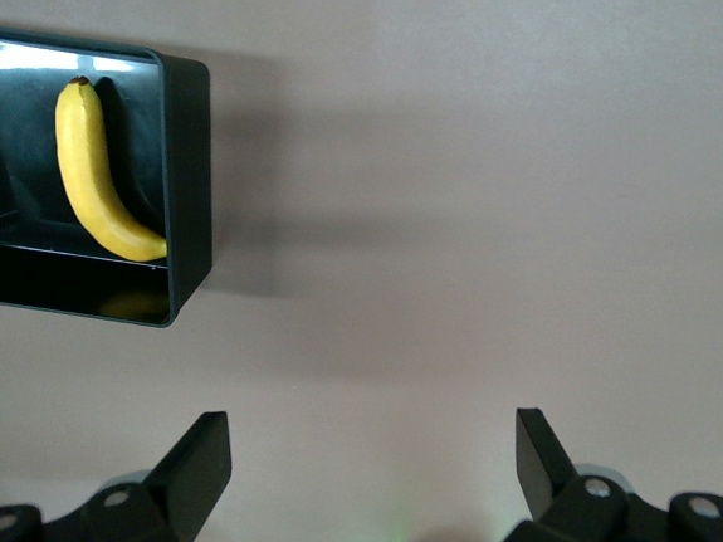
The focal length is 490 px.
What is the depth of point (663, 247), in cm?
49.0
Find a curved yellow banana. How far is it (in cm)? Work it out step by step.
Pixel: (102, 214)
Opposite edges: (59, 96), (136, 260)
Size in the image = sqrt((136 - 59)^2 + (260 - 96)^2) = 181 px
Real size: about 16.7 cm
Depth = focal length * real size / size in the image = 490 * 16.7 / 181 = 45.2 cm
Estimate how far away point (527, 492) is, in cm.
13.2
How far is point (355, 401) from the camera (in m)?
0.581
